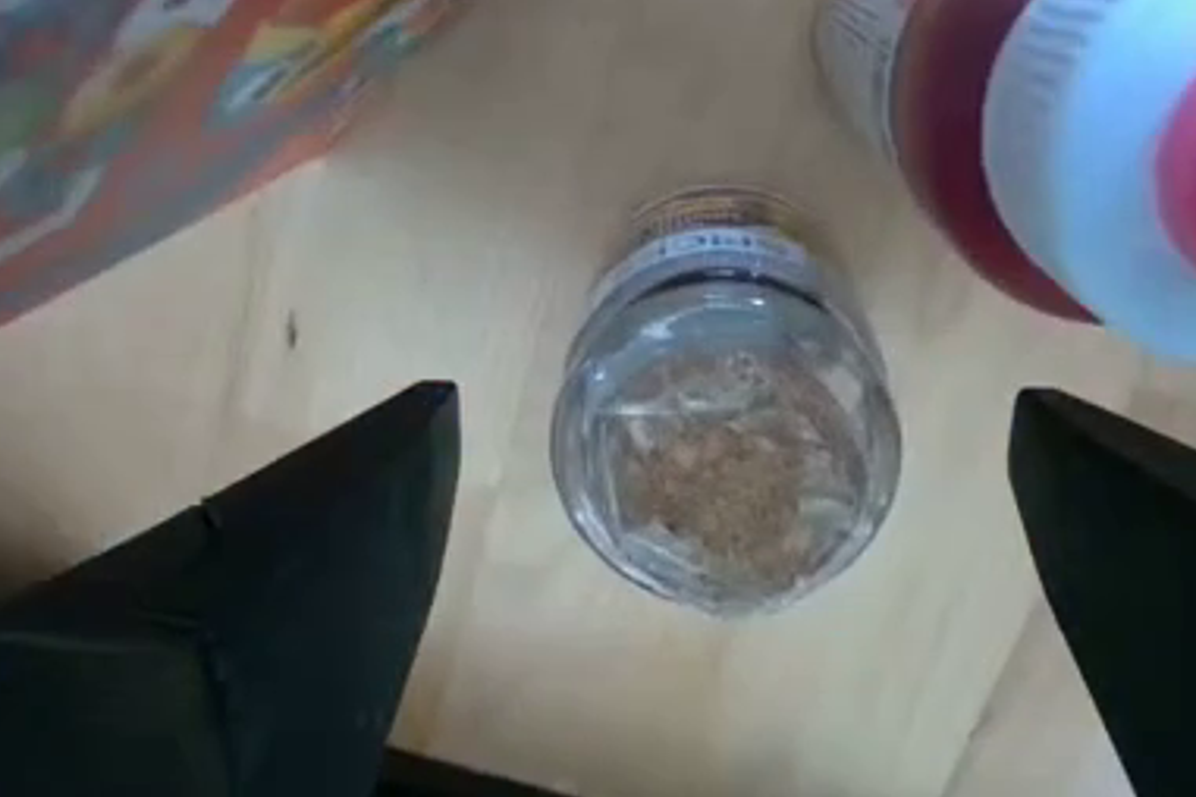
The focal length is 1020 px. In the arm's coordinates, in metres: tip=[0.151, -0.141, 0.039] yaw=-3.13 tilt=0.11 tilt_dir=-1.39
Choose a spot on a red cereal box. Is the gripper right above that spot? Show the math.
Red cereal box: at (95, 23)
Going straight down, the gripper lands at: (731, 428)
Gap right in the image: about -0.036 m
Gap up in the image: about 0.044 m
Image right, in the arm's axes = (cos(yaw), sin(yaw)) = (cos(-3.13), sin(-3.13)) = (-1.000, -0.012)
Image up, in the arm's axes = (-sin(yaw), cos(yaw)) = (0.012, -1.000)
Move = gap right * image right + gap up * image up = -0.036 * (-1.000, -0.012) + 0.044 * (0.012, -1.000) = (0.037, -0.044) m
Goal = tip + move = (0.151, -0.141) + (0.037, -0.044) = (0.188, -0.185) m
Length of the move = sqrt(0.037^2 + (-0.044)^2) = 0.057 m
Lined up (within 0.02 m)? 0.057 >= 0.02, so no
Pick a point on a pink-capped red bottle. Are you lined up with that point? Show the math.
Pink-capped red bottle: at (1194, 117)
Going straight down, the gripper lands at: (731, 428)
Gap right in the image: about 0.022 m
Gap up in the image: about 0.039 m
Image right, in the arm's axes = (cos(yaw), sin(yaw)) = (cos(-3.13), sin(-3.13)) = (-1.000, -0.012)
Image up, in the arm's axes = (-sin(yaw), cos(yaw)) = (0.012, -1.000)
Move = gap right * image right + gap up * image up = 0.022 * (-1.000, -0.012) + 0.039 * (0.012, -1.000) = (-0.022, -0.039) m
Goal = tip + move = (0.151, -0.141) + (-0.022, -0.039) = (0.129, -0.180) m
Length of the move = sqrt((-0.022)^2 + (-0.039)^2) = 0.045 m
Lined up (within 0.02 m)? 0.045 >= 0.02, so no
